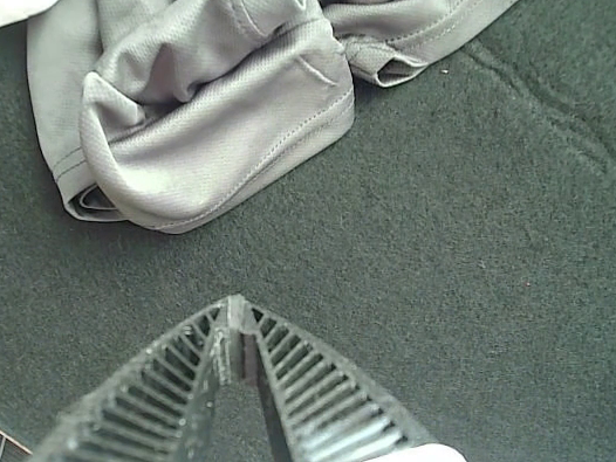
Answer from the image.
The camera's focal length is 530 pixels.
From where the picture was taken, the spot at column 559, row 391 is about 26 cm away.
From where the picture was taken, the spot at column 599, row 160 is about 23 cm away.
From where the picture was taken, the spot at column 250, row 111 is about 21 cm away.
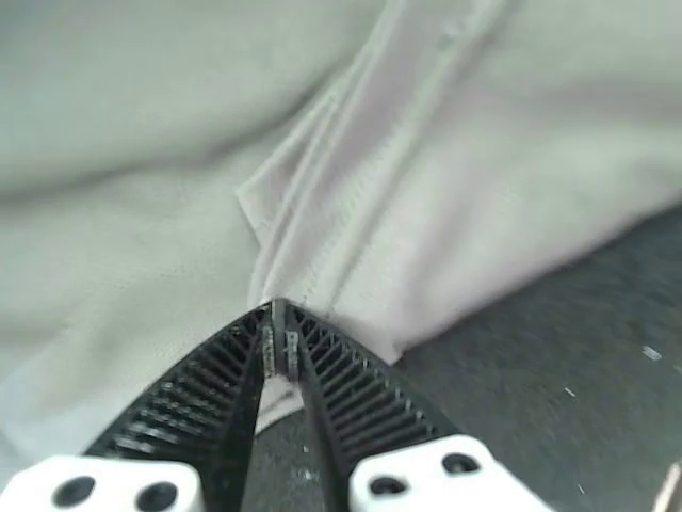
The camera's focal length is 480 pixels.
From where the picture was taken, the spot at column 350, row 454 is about 9 cm away.
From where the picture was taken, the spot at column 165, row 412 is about 10 cm away.
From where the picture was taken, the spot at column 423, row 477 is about 8 cm away.
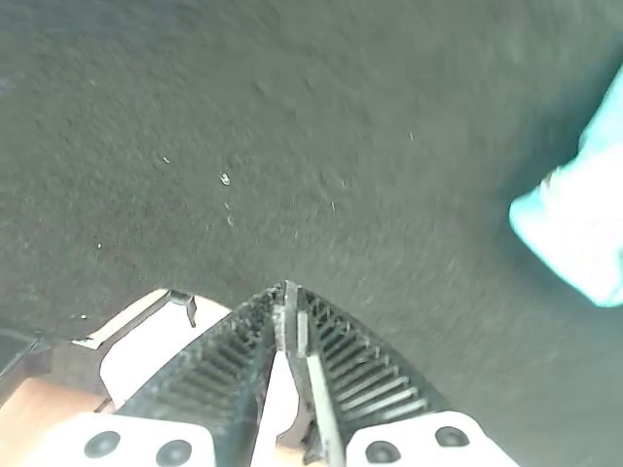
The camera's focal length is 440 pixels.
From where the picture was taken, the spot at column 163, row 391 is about 9 cm away.
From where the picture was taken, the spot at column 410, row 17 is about 18 cm away.
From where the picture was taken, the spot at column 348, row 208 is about 22 cm away.
